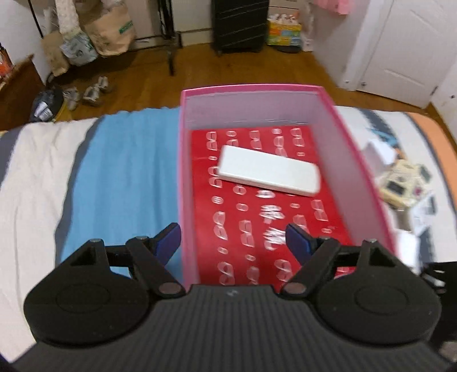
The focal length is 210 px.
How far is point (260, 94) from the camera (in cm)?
29.1
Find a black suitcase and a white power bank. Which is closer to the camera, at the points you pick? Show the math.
Black suitcase: pixel (238, 21), depth ≈ 108.9 cm
White power bank: pixel (240, 166), depth ≈ 29.4 cm
Depths: 29.4 < 108.9
Closer: white power bank
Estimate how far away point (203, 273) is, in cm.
22.9
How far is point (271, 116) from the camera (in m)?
0.329
